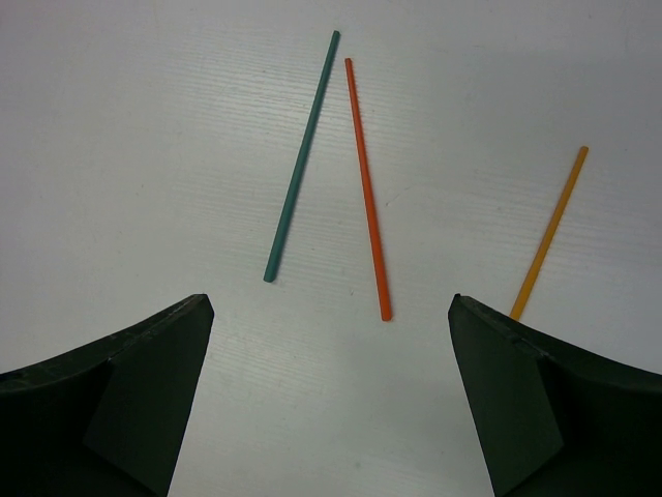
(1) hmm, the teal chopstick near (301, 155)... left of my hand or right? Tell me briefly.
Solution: Left, as far as I can tell.
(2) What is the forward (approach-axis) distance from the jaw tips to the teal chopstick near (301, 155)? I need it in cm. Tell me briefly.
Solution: 16.3 cm in the pointing direction.
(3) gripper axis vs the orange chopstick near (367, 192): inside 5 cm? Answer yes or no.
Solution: No
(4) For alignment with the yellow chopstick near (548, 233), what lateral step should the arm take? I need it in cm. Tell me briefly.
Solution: About 14.3 cm right.
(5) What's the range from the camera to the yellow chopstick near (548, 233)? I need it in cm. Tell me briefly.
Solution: About 26.2 cm.
